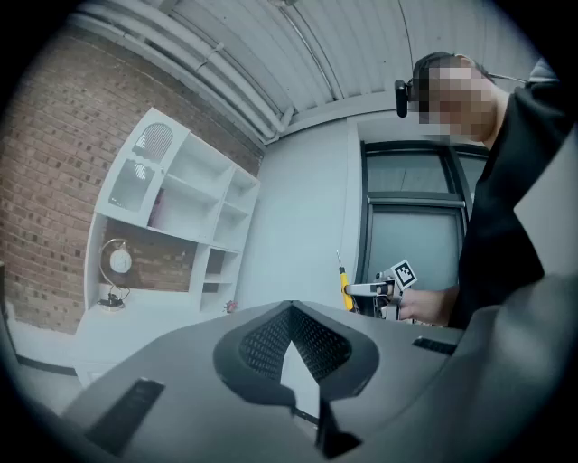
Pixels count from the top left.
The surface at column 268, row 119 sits 111.0 cm from the camera.
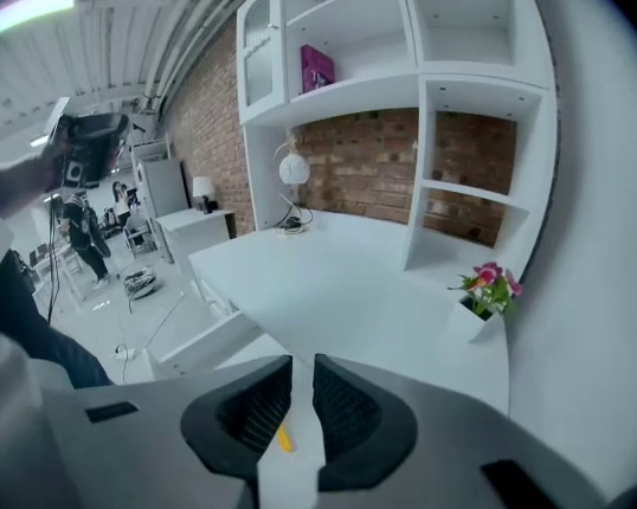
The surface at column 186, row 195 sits 230.1 cm from the camera.
